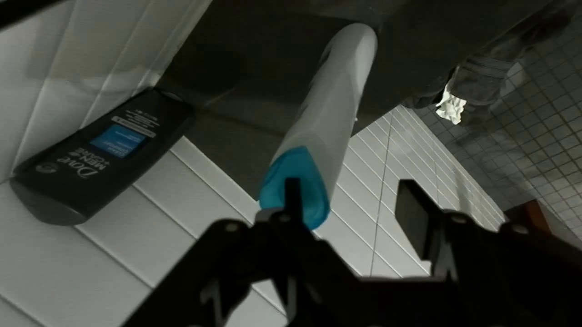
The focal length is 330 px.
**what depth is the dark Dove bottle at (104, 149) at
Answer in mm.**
I'd say 341 mm.

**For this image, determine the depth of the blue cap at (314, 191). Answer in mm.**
The camera is 168 mm from the blue cap at (314, 191).

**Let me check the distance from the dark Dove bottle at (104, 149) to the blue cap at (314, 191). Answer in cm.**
26.8 cm

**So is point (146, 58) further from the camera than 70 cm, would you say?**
no

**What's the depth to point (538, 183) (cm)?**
Roughly 138.8 cm from the viewpoint.

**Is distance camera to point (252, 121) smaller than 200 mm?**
no

